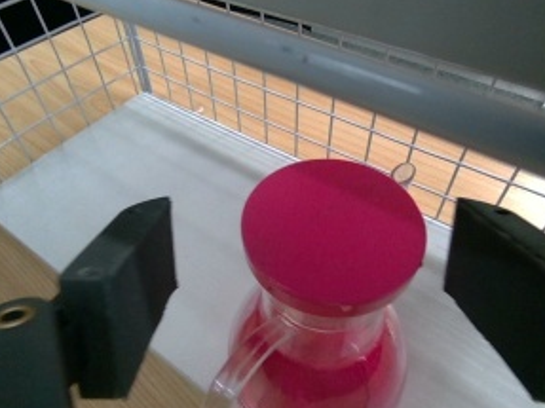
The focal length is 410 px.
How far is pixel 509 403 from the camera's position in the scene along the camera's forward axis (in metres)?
0.179

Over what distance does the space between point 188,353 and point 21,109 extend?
29.5cm

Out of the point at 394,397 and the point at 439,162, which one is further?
the point at 439,162

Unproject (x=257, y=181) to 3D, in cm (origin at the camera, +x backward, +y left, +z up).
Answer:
(-27.3, 1.0, 1.5)

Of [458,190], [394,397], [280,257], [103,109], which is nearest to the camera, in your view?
[280,257]

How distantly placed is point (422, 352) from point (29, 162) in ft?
0.999

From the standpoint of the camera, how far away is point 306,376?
11.8cm

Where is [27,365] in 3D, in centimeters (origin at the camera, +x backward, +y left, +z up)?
(-5.1, 3.0, -2.0)

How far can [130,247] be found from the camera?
0.246ft

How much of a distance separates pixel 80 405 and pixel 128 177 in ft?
0.464

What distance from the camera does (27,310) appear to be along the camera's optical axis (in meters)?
0.063

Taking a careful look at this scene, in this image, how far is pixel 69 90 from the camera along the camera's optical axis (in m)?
0.385

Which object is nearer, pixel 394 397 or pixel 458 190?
pixel 394 397

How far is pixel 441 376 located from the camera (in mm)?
187

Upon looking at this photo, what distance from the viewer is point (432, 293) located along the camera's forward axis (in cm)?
21.4

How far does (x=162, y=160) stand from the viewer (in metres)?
0.290

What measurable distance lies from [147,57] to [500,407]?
0.405 m

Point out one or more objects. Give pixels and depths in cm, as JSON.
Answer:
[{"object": "jug", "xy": [327, 287], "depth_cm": 8.6}]
